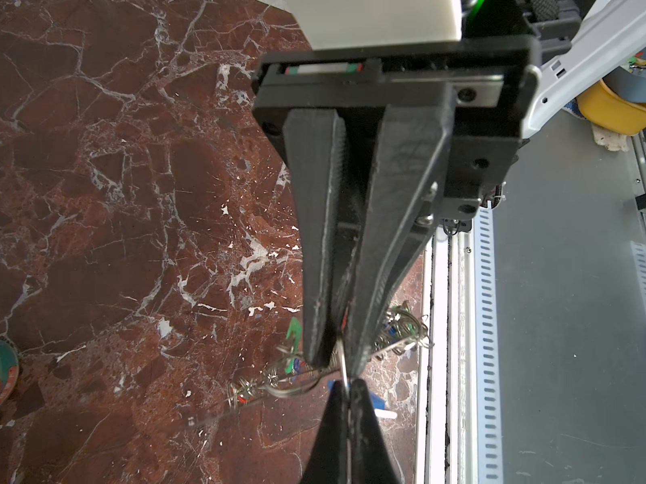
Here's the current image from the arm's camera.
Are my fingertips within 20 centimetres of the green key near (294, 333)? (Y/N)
N
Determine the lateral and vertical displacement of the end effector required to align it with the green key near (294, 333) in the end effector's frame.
7.2 centimetres to the left / 17.8 centimetres down
